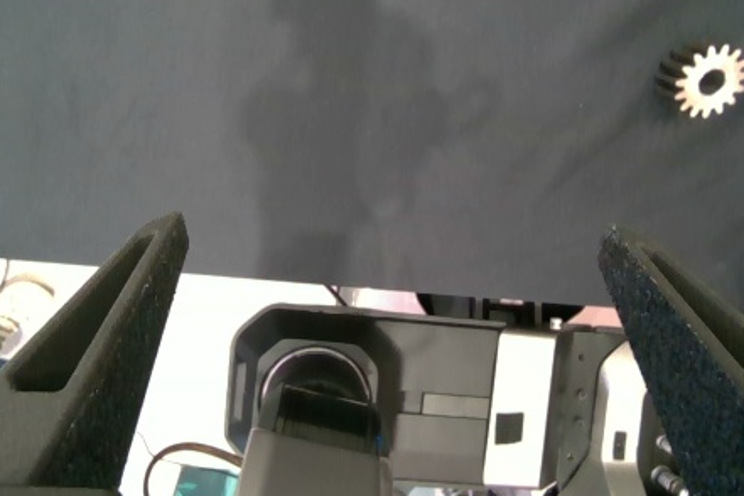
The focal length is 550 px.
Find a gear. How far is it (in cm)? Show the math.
Location: (702, 76)
Endpoints: (700, 48), (706, 117)
Size in the image = sqrt((706 - 700)^2 + (117 - 48)^2) = 69 px
Physical size: about 4.0 cm
Depth = focal length * physical size / size in the image = 550 * 4.0 / 69 = 31.9 cm
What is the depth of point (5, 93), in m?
0.345
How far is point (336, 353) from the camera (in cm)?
44.8
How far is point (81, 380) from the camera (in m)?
0.077
